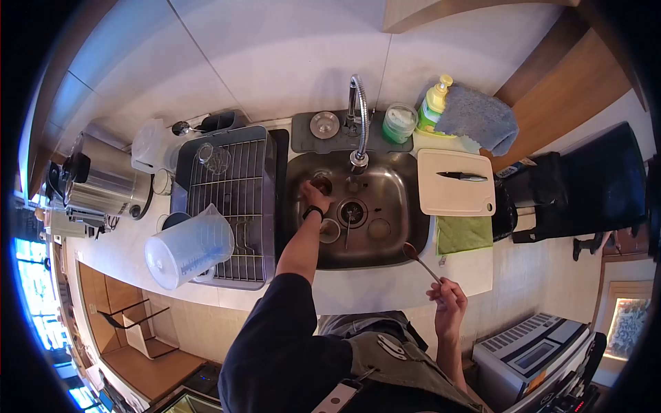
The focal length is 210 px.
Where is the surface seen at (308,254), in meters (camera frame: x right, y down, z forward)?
(-0.069, 0.105, 0.467)

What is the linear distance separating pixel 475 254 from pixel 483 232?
7.5 cm

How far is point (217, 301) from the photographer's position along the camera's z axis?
1.806 feet

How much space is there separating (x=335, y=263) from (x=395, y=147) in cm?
53.5

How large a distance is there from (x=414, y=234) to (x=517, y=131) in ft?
1.674

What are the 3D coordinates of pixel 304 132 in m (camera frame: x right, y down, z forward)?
(-0.107, -0.231, 0.612)

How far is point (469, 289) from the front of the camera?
53.9 centimetres

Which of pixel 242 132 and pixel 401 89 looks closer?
pixel 401 89

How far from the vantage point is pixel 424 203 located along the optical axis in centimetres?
56.8

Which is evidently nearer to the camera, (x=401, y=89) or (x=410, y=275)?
(x=401, y=89)

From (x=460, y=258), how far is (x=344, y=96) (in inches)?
22.97

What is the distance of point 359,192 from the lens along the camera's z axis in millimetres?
825

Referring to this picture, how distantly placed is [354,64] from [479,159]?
49.7cm

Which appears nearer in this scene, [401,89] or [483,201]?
[401,89]

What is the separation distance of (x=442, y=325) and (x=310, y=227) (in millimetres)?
403

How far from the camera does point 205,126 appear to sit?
50.0 centimetres

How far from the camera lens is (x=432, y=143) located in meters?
0.604

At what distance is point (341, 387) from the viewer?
0.165 metres

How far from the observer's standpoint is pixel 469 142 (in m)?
0.614

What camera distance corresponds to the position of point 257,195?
55.6 centimetres

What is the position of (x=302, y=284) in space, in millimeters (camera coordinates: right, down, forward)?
(-67, 139, 364)
